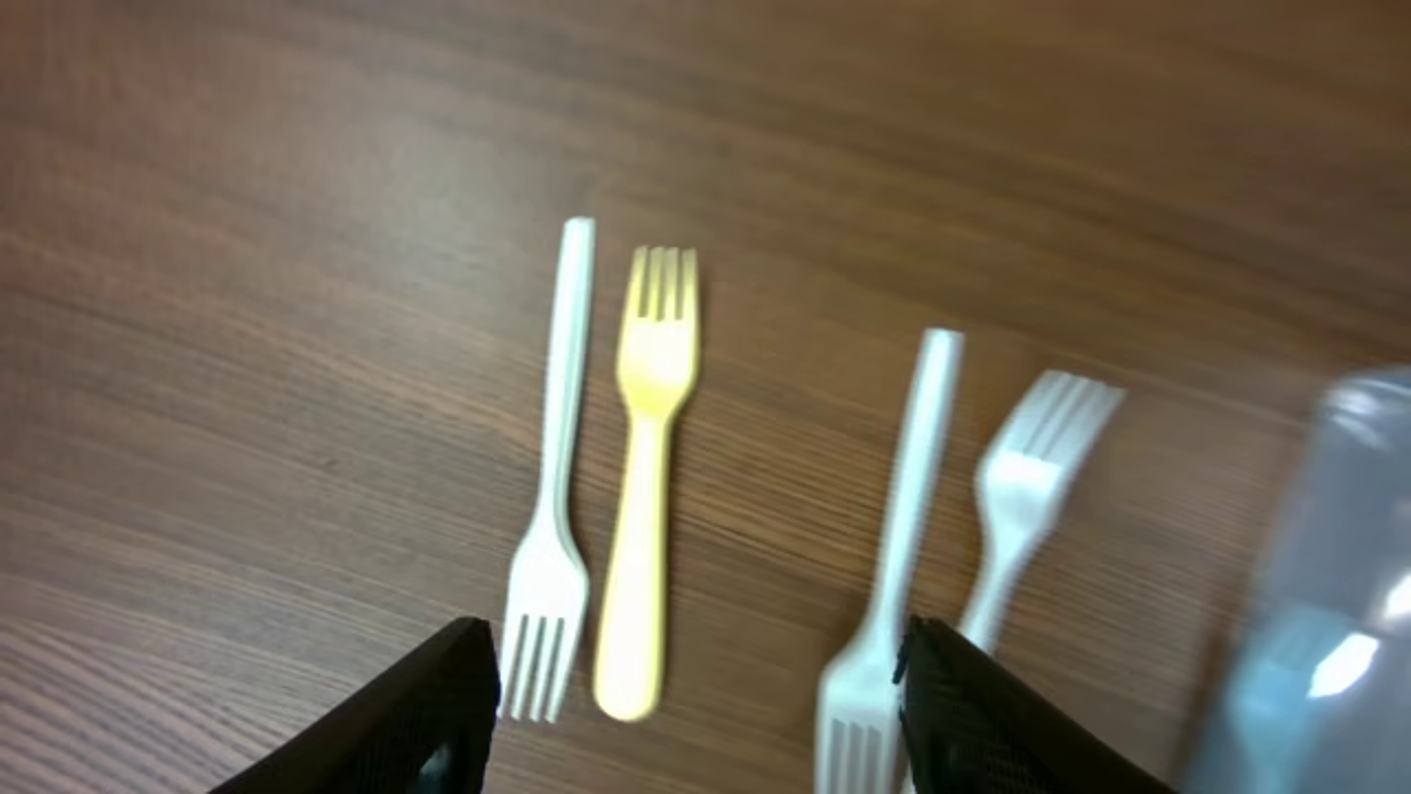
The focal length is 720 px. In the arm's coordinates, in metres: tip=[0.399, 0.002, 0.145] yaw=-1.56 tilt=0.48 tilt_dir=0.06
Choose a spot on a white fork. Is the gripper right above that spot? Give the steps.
White fork: at (545, 605)
Going straight down, the gripper lands at: (716, 505)
Gap right in the picture ≈ -0.059 m
Gap up in the picture ≈ -0.035 m
Picture right, in the arm's axes = (cos(yaw), sin(yaw)) = (cos(-1.56), sin(-1.56)) = (0.011, -1.000)
Picture up, in the arm's axes = (-sin(yaw), cos(yaw)) = (1.000, 0.011)
Move = gap right × picture right + gap up × picture up = -0.059 × (0.011, -1.000) + (-0.035) × (1.000, 0.011) = (-0.036, 0.059) m
New position = tip + move = (0.399, 0.002) + (-0.036, 0.059) = (0.363, 0.061) m
Distance to move = √((-0.036)² + 0.059²) = 0.069 m
Lined up (within 0.02 m)? 0.069 ≥ 0.02, so no
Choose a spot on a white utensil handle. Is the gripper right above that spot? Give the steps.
White utensil handle: at (938, 365)
Going straight down, the gripper lands at: (716, 505)
Gap right in the picture ≈ 0.077 m
Gap up in the picture ≈ 0.049 m
Picture right, in the arm's axes = (cos(yaw), sin(yaw)) = (cos(-1.56), sin(-1.56)) = (0.011, -1.000)
Picture up, in the arm's axes = (-sin(yaw), cos(yaw)) = (1.000, 0.011)
Move = gap right × picture right + gap up × picture up = 0.077 × (0.011, -1.000) + 0.049 × (1.000, 0.011) = (0.050, -0.076) m
New position = tip + move = (0.399, 0.002) + (0.050, -0.076) = (0.449, -0.074) m
Distance to move = √(0.050² + (-0.076)²) = 0.091 m
Lined up (within 0.02 m)? 0.091 ≥ 0.02, so no
